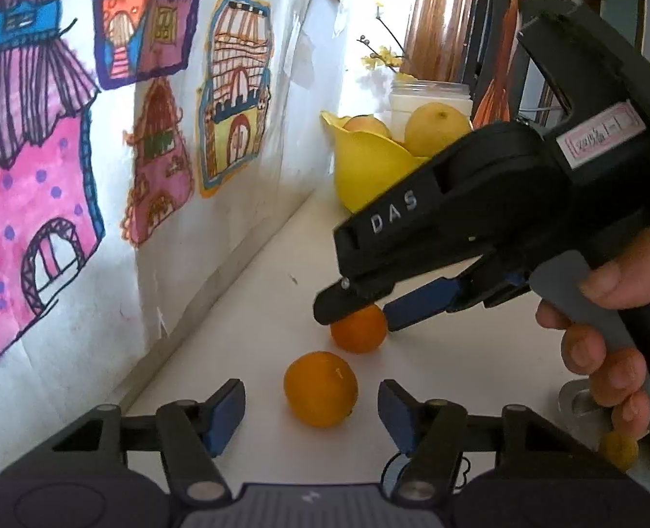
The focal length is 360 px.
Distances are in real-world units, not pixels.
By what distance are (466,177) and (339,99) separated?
0.334 meters

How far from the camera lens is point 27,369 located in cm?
7.0

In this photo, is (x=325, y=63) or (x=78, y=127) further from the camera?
(x=325, y=63)

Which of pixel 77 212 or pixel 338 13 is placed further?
pixel 338 13

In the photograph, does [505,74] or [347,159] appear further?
[505,74]

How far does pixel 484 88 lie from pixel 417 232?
2.682ft

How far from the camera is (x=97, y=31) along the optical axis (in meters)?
0.067

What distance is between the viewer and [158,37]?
0.304 ft

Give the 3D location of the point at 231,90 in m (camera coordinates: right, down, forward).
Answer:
(-0.044, -0.085, 0.157)

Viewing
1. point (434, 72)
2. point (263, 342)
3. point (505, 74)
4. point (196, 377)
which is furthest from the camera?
point (505, 74)

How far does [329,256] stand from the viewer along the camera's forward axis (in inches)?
11.55

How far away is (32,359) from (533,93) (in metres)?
2.515

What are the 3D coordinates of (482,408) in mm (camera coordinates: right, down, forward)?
(92, 80, 180)

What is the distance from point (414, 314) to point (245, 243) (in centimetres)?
12.2

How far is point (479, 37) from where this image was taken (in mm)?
589

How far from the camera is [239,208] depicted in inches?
8.19

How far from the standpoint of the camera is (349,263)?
0.434 feet

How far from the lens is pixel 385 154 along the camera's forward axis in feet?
0.931

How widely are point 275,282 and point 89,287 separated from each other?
0.160 m

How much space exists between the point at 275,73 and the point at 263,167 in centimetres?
6.3

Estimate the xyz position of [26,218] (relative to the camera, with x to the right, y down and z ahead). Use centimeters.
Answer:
(-7.4, -1.4, 6.6)

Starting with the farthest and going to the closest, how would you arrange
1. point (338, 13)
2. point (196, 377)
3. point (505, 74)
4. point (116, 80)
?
point (505, 74), point (338, 13), point (196, 377), point (116, 80)

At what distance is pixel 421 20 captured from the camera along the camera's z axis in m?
0.366
